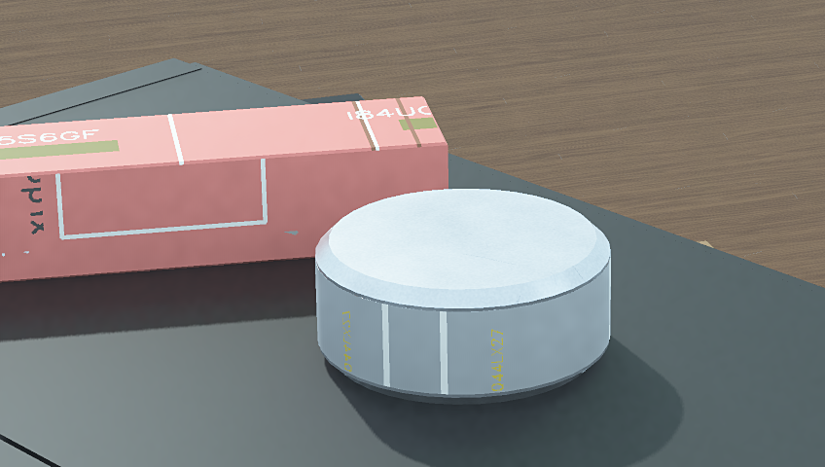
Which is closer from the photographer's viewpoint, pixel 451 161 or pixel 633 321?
pixel 633 321

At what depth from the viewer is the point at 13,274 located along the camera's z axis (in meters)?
0.904

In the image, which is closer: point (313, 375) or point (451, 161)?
point (313, 375)

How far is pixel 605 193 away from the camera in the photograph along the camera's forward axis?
4.099 m

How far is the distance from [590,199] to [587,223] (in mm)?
3234

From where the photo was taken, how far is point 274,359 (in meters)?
0.848

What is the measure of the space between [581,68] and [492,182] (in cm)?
364.1

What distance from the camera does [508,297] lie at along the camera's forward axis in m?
0.804

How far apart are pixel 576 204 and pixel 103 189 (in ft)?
0.524

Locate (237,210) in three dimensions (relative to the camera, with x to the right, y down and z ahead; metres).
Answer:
(-0.054, -0.007, 0.908)

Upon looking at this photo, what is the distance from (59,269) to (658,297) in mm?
185

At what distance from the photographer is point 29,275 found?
2.969 ft

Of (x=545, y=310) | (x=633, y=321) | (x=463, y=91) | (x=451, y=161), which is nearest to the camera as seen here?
(x=545, y=310)

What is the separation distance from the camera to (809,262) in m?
3.852

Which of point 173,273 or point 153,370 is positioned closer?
point 153,370

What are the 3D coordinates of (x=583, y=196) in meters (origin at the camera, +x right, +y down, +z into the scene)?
(0.239, -0.052, 4.090)

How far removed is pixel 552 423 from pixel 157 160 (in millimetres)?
170

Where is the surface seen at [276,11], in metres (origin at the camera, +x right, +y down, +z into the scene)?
(-0.228, -0.373, 4.909)

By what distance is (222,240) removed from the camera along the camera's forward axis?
91.1 centimetres

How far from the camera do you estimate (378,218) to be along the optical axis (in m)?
0.854

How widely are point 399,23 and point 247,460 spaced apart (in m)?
4.066

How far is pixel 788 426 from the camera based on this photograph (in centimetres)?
80.0

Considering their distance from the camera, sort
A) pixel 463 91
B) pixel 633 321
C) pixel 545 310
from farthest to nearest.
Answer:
pixel 463 91
pixel 633 321
pixel 545 310
